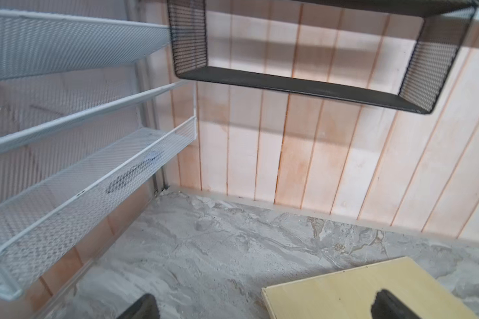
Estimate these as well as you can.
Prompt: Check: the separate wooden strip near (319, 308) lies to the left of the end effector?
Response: no

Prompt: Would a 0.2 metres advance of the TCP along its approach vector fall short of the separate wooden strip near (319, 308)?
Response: no

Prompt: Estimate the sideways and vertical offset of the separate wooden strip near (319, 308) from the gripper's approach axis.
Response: right by 0.068 metres and down by 0.182 metres

